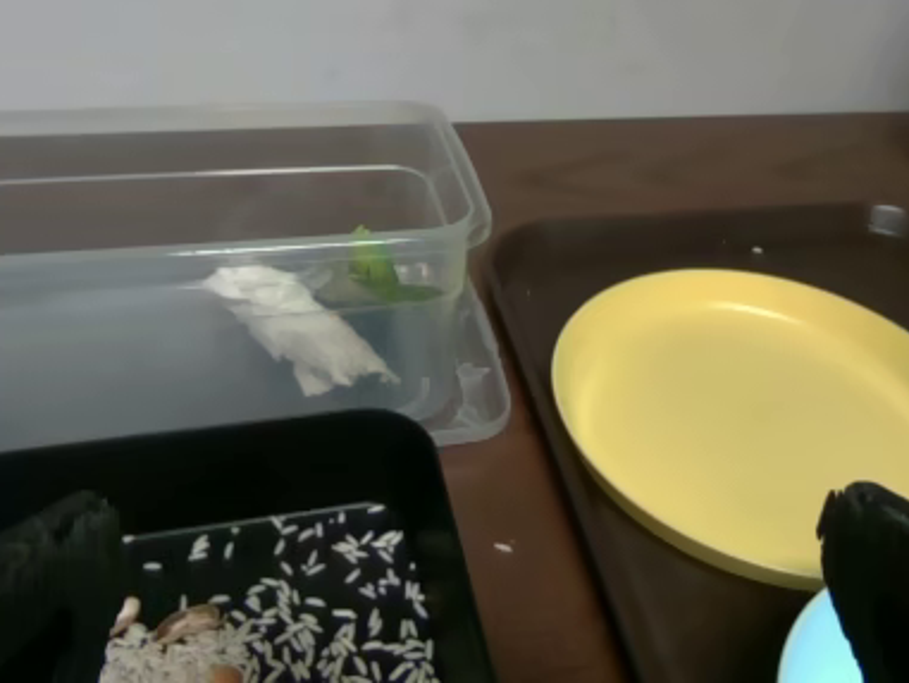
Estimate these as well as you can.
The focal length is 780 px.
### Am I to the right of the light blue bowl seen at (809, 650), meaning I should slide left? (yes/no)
no

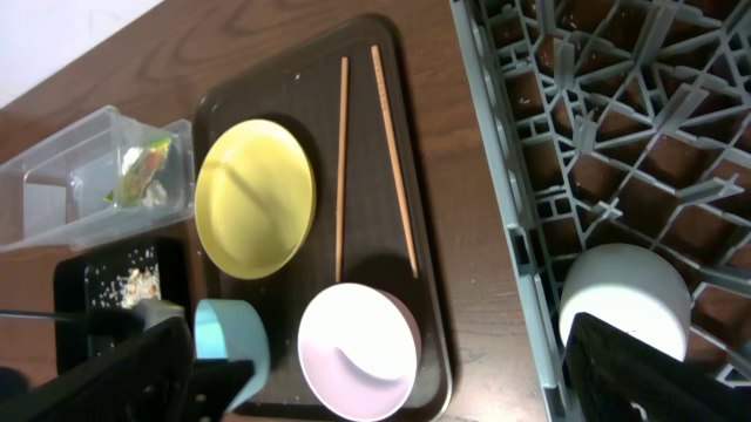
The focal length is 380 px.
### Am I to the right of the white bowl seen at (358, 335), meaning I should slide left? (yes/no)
yes

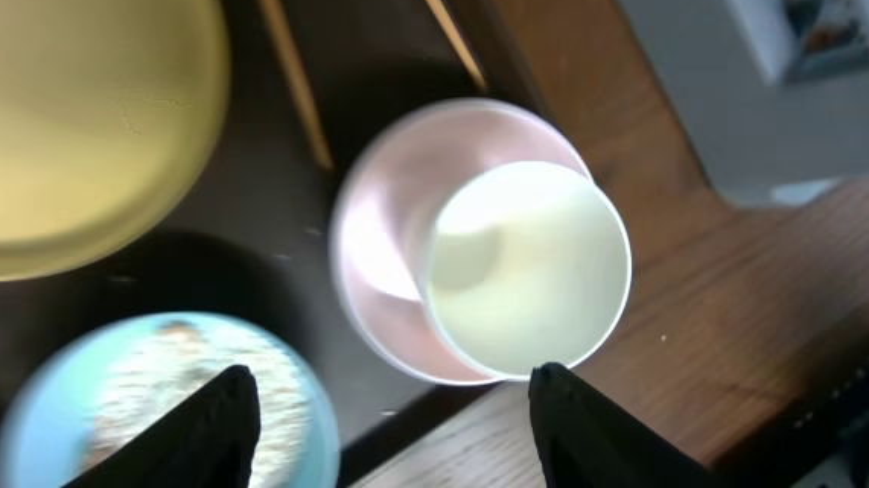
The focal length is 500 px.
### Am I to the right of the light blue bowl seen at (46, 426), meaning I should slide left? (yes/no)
yes

